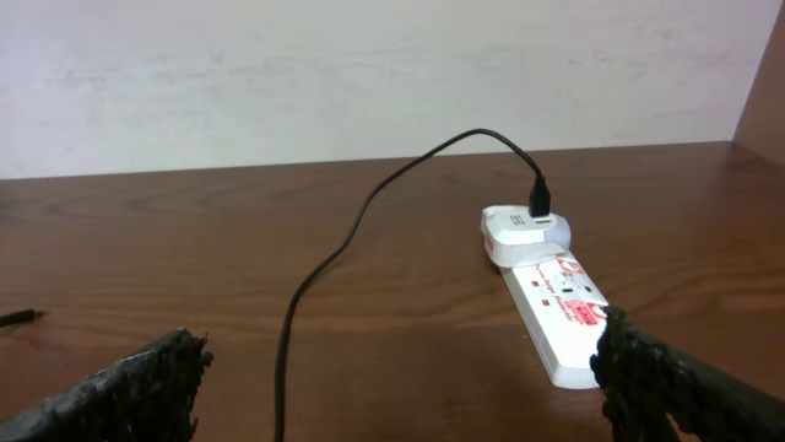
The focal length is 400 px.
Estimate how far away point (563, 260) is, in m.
0.344
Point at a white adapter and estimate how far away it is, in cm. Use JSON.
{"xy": [559, 301], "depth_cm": 30.5}
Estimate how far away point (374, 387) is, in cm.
27.8
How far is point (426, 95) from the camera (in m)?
0.582
